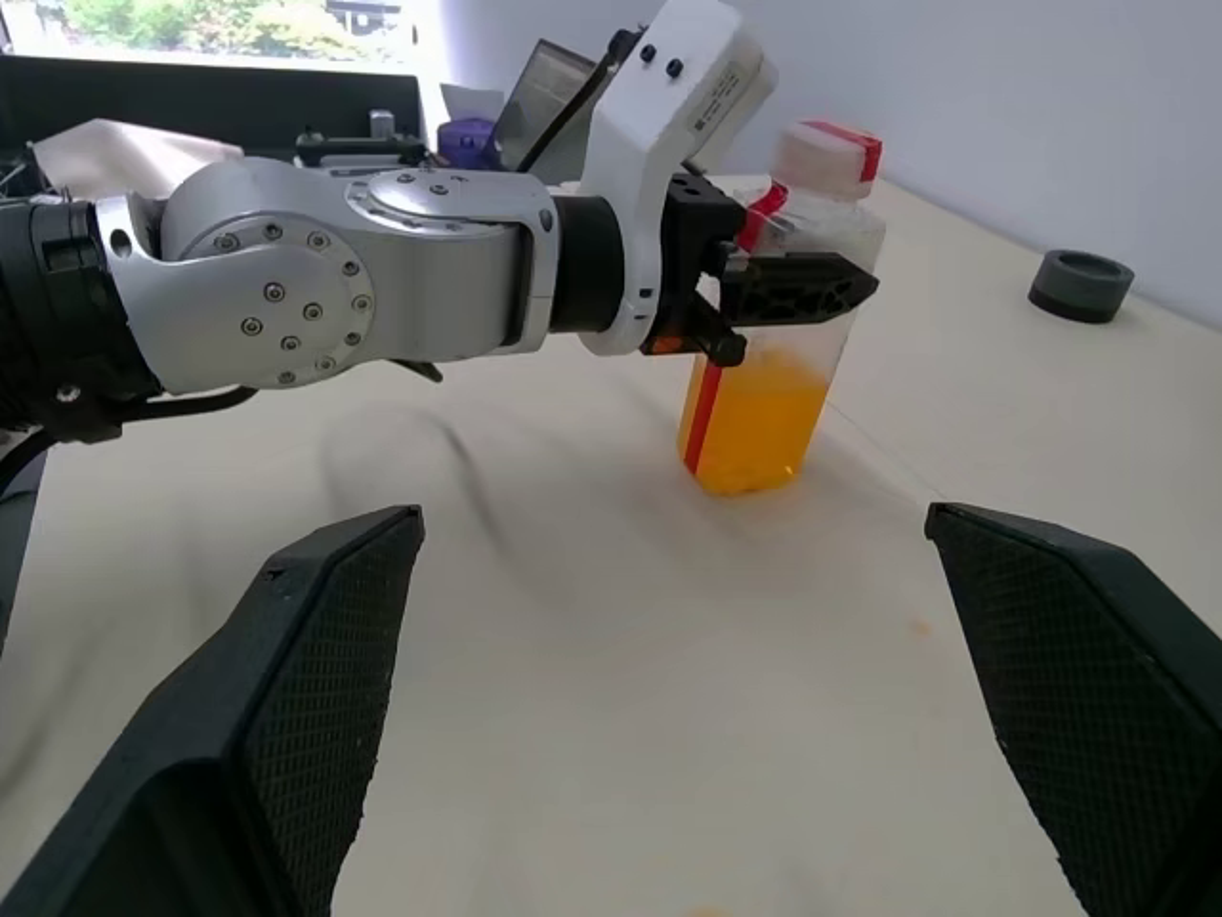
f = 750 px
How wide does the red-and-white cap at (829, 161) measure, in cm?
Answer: 2.7 centimetres
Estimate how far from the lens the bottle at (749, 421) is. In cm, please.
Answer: 33.3 centimetres
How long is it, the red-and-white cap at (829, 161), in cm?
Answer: 3.9 centimetres
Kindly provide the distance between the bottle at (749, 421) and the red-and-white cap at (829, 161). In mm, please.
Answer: 113 millimetres
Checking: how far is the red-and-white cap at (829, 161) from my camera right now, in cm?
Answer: 26.6 centimetres
